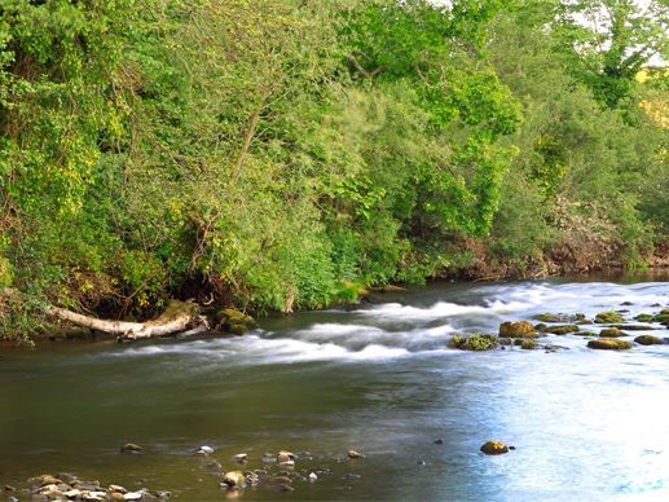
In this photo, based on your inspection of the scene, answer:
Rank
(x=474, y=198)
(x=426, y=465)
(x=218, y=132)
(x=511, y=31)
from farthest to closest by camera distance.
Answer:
(x=511, y=31), (x=474, y=198), (x=218, y=132), (x=426, y=465)

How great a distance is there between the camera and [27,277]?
22.9 metres

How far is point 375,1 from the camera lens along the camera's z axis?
120 ft

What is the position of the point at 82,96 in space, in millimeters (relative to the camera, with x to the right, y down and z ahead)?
(-3939, -2418, 17917)

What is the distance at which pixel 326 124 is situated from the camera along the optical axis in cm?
3052

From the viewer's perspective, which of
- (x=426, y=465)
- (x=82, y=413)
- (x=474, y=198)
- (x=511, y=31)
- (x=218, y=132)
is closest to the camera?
(x=426, y=465)

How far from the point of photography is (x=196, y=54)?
22.4 meters

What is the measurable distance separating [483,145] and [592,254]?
11.3 metres

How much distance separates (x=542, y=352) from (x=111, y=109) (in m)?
11.4

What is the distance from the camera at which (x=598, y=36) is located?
5601cm

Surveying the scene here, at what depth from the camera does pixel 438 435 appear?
1690 cm

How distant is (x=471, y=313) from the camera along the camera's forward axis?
32183 mm

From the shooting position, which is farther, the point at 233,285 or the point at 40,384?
the point at 233,285

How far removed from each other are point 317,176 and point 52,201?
37.4ft

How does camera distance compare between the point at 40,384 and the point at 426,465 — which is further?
the point at 40,384

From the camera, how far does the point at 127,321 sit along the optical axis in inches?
1036

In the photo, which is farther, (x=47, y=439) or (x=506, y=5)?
(x=506, y=5)

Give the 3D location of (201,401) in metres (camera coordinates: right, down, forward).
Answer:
(-2.25, 2.55, 19.30)

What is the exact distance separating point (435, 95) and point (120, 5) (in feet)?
69.1

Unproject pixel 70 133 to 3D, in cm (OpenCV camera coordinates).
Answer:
(-406, -181, 1767)

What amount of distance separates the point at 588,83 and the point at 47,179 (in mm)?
41574

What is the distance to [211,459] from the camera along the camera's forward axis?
15.1m

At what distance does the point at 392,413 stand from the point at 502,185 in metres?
23.5
